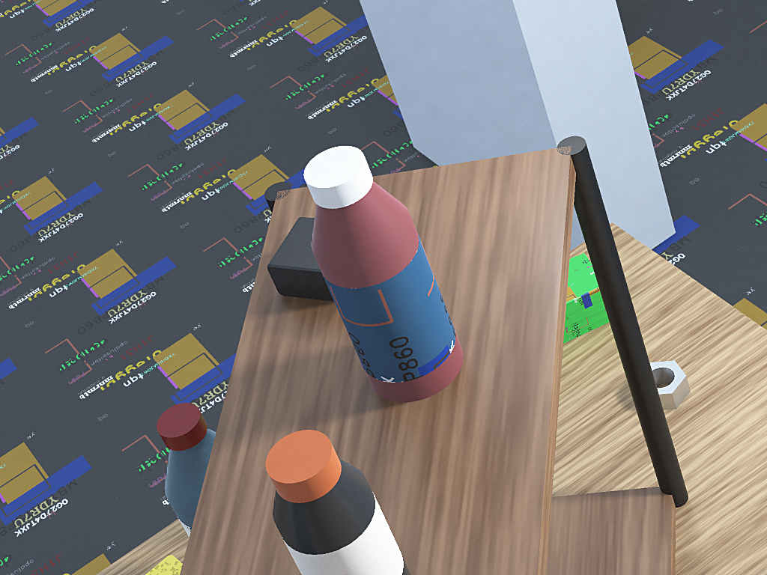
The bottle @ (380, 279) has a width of 49 millimeters.
